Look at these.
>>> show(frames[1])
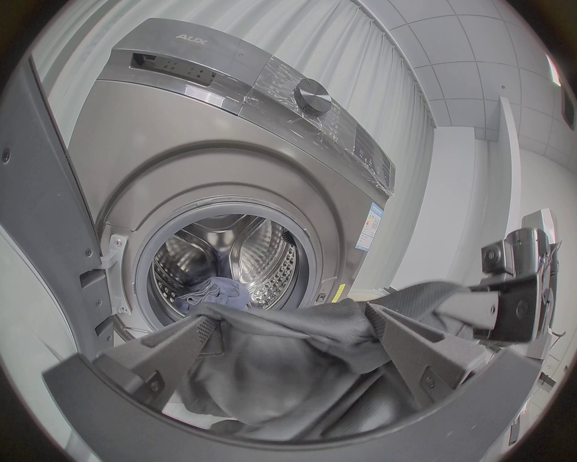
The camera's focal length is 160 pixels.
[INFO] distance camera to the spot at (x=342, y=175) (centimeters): 25.2
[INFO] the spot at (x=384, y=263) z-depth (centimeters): 174.3
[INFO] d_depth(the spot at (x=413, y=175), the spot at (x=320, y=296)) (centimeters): 119.8
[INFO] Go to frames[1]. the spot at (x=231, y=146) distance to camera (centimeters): 16.9
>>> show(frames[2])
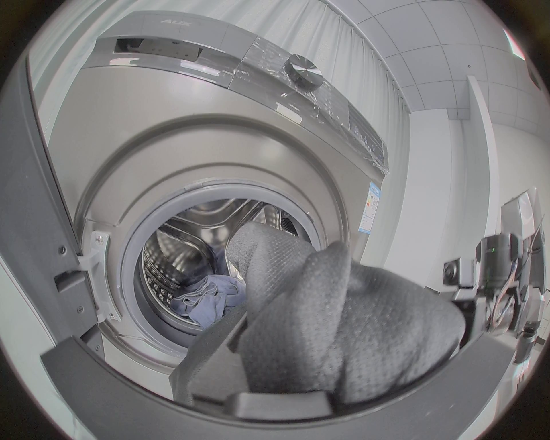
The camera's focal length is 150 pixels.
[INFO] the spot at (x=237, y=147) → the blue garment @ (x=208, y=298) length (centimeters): 32.0
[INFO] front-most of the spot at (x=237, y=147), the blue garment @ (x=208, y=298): spot at (x=237, y=147)
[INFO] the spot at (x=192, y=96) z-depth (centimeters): 11.1
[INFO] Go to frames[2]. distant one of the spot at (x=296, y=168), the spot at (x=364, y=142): spot at (x=364, y=142)
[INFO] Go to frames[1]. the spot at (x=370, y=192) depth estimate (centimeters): 30.2
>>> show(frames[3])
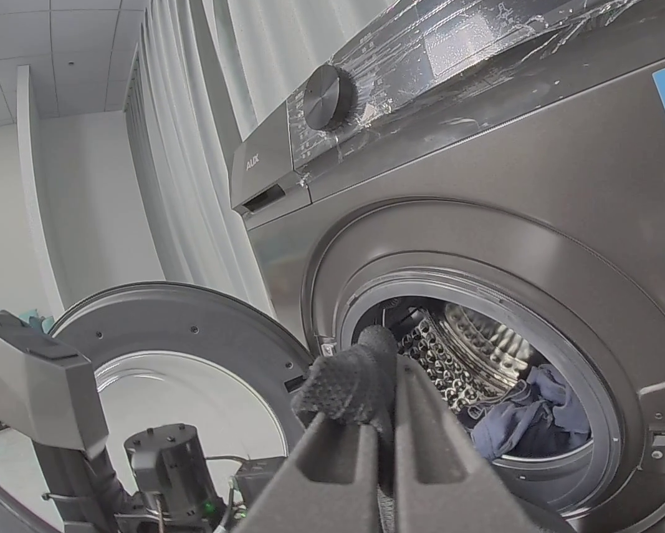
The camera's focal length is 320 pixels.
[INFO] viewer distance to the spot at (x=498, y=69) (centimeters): 14.7
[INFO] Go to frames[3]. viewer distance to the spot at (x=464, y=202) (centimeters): 21.2
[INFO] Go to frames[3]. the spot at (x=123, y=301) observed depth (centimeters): 38.2
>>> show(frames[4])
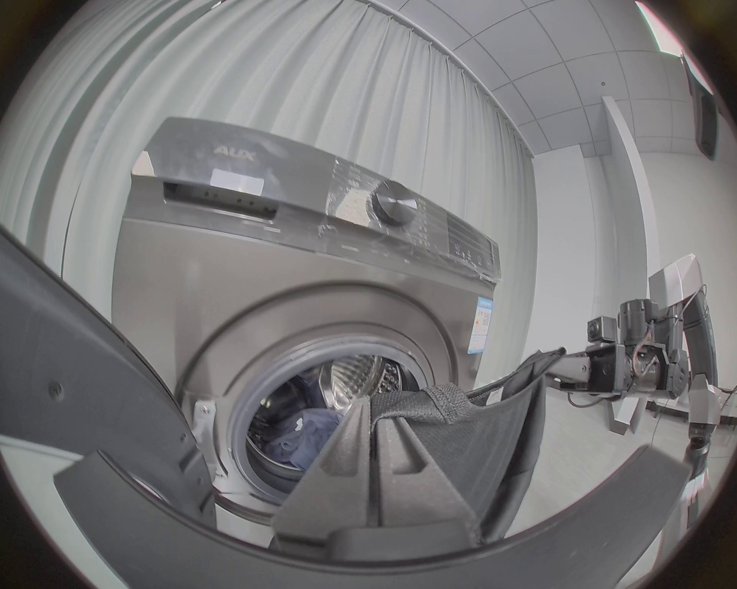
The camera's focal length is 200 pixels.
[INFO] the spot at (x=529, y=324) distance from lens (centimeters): 193.6
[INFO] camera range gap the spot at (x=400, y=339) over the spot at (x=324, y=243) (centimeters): 8.0
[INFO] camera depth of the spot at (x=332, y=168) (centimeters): 19.8
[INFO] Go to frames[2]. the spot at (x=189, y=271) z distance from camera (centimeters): 44.8
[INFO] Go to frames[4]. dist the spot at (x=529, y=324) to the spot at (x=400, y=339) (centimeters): 249.5
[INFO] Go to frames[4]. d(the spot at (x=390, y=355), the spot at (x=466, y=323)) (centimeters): 16.4
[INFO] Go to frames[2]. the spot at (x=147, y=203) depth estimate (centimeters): 12.4
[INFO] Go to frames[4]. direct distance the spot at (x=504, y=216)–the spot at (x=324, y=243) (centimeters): 183.7
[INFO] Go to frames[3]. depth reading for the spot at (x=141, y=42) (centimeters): 232.8
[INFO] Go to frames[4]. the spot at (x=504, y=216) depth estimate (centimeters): 143.6
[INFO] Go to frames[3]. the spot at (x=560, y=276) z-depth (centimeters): 18.1
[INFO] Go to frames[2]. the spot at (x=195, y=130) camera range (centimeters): 13.0
